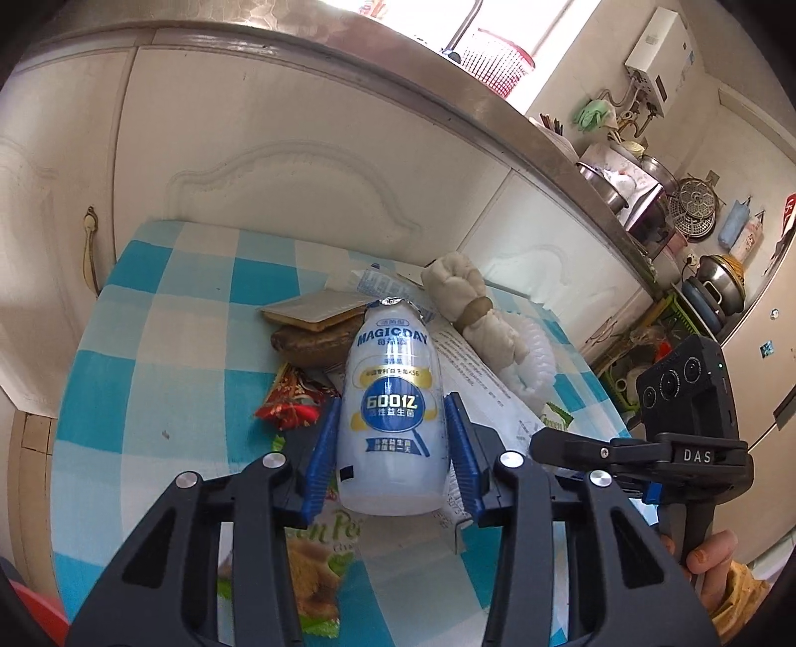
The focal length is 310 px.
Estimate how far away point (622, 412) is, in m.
1.051
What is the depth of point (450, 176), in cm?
29.6
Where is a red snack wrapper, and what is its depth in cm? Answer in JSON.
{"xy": [294, 400], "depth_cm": 14.6}
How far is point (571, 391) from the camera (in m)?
0.337
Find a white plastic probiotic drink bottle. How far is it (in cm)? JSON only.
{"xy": [393, 464], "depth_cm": 8.9}
